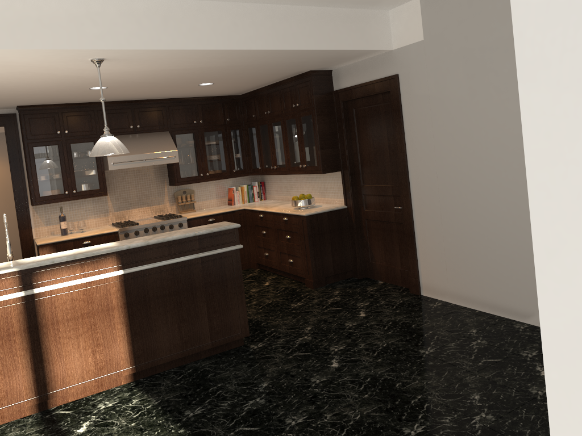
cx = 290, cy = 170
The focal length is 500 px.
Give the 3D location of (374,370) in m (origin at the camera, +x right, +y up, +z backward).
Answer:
(0.61, -1.48, -3.69)

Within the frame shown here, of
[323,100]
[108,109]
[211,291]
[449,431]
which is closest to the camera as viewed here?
[449,431]

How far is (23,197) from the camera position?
6460 mm

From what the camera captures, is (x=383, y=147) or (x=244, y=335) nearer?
(x=244, y=335)

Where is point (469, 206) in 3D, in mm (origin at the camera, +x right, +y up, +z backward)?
(1641, -334, -4607)

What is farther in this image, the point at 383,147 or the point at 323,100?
the point at 323,100

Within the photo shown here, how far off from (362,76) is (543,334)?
534cm

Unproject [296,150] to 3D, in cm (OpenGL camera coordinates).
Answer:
(7, 26, -654)

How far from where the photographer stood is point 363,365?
149 inches

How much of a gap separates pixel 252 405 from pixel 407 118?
10.2 ft

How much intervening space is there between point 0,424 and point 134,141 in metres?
3.94

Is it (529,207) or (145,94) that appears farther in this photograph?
(145,94)

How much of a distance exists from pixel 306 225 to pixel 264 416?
2896 mm

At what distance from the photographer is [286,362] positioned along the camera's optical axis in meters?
4.01

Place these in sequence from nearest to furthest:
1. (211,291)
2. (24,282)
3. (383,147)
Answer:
(24,282) → (211,291) → (383,147)

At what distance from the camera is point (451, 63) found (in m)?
4.59

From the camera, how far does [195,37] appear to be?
13.5 feet

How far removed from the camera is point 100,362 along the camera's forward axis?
379 cm

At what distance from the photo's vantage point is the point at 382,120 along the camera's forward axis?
5630 millimetres

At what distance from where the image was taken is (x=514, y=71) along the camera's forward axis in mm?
4061

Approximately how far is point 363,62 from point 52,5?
3.25m

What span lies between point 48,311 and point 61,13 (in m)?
2.15

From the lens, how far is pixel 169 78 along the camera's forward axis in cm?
543
